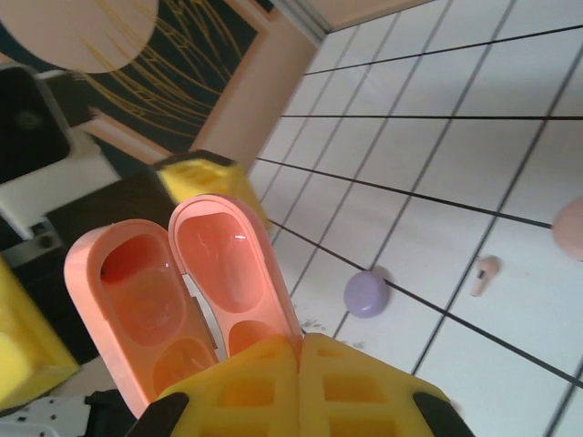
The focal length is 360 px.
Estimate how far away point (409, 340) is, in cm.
33.1
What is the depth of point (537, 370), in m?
0.251
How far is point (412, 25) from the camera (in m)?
0.539
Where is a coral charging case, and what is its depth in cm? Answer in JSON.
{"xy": [182, 291], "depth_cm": 9.4}
